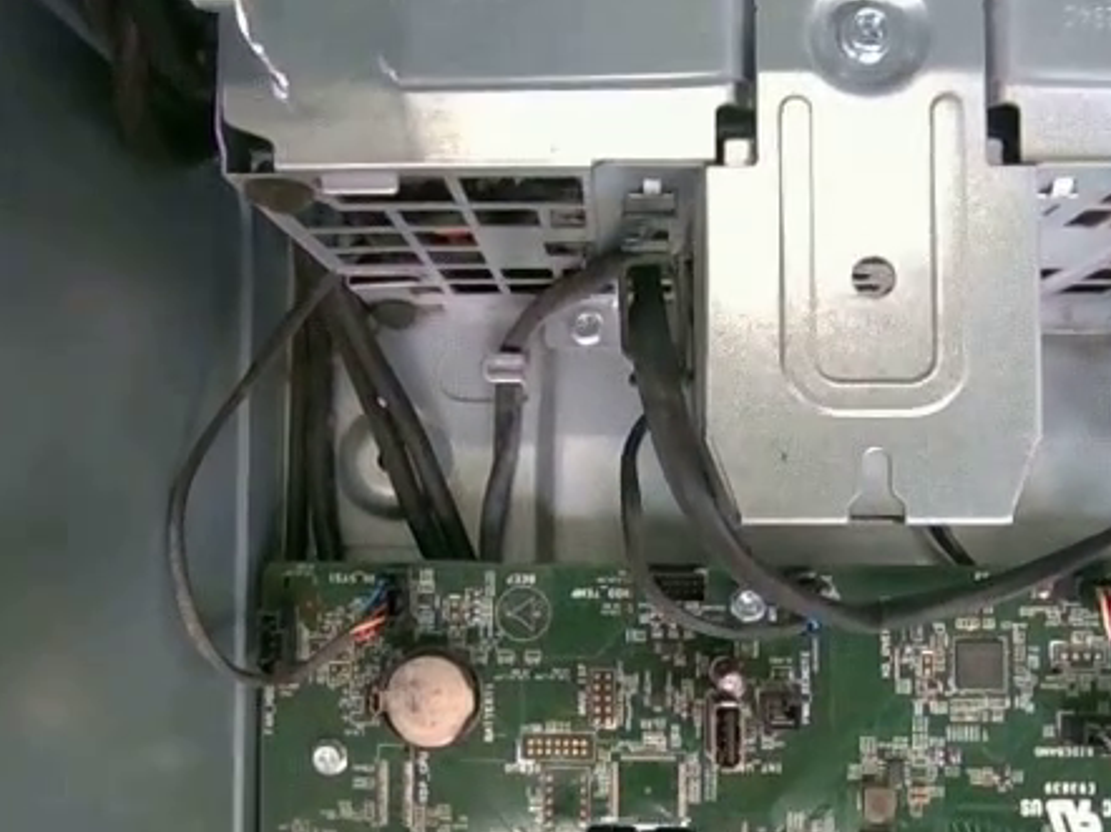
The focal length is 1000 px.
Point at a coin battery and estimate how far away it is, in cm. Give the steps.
Pixel: (428, 695)
Opposite edges: (380, 700), (478, 700)
Span in pixels = 478 - 380 = 98 px
True span ≈ 2.2 cm
Depth = focal length * true span / span in pixels = 1000 * 2.2 / 98 = 22.4 cm
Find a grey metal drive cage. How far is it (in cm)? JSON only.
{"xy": [865, 250], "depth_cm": 14.4}
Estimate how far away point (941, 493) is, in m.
0.143
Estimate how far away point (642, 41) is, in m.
0.147
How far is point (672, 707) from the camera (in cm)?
22.4
